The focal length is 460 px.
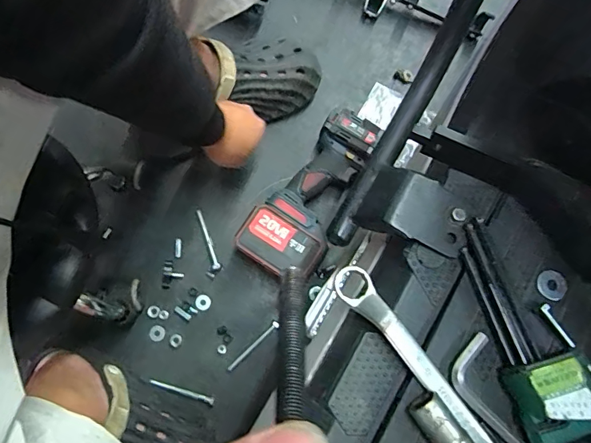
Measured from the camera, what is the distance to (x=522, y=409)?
0.986 feet

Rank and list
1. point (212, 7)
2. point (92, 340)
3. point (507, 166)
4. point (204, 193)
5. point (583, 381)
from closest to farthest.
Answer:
point (583, 381) < point (507, 166) < point (212, 7) < point (92, 340) < point (204, 193)

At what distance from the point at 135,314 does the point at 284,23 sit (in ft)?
1.72

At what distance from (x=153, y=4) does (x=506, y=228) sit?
30.0 centimetres

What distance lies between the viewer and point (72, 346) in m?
0.62

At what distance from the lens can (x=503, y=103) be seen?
0.35 meters

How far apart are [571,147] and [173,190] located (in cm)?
53.2

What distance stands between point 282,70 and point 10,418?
20.86 inches

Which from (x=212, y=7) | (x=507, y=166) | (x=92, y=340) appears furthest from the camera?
(x=92, y=340)

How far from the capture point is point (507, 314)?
0.32m

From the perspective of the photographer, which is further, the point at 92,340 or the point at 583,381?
the point at 92,340

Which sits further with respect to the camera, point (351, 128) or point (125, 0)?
point (351, 128)

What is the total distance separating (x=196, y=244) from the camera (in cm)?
68.2

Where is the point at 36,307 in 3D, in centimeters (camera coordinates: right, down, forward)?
(-26.9, 9.0, 47.4)

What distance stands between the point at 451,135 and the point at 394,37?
508 millimetres

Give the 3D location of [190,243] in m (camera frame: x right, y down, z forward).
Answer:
(-0.157, 0.033, 0.682)

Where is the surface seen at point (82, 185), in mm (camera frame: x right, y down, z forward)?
(-250, -42, 537)

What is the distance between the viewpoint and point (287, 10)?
775 mm

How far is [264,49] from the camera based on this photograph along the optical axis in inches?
26.76

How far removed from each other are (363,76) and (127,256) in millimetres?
472

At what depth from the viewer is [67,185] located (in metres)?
0.53

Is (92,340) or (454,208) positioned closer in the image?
(454,208)

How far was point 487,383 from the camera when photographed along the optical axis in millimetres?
316
